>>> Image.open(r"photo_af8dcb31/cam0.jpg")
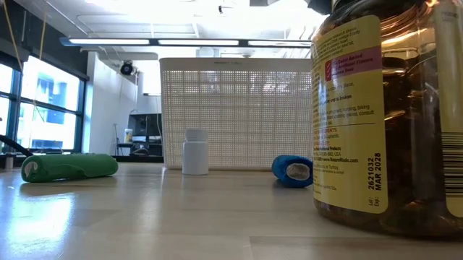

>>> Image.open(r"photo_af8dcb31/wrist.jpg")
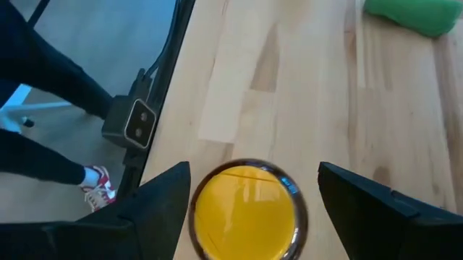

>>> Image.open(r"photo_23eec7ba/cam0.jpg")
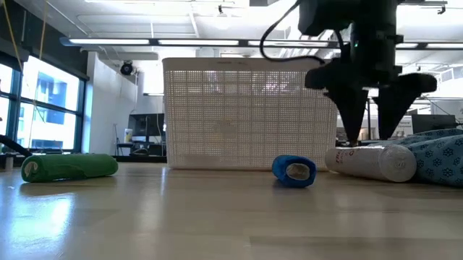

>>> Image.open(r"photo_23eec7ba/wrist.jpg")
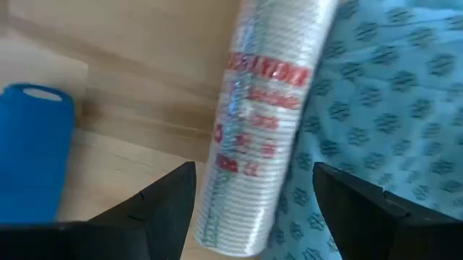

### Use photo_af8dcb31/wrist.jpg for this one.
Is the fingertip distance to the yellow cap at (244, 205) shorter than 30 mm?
Yep.

